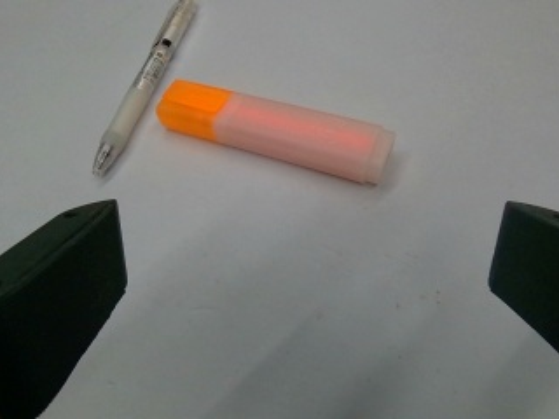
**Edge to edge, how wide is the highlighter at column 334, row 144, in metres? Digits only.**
0.025

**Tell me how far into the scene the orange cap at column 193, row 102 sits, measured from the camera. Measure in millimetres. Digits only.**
184

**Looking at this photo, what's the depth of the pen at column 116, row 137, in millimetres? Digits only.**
196

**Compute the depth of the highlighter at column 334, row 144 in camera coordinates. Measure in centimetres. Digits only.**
16.3

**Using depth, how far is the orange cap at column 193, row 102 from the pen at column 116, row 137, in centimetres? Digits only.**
4.7

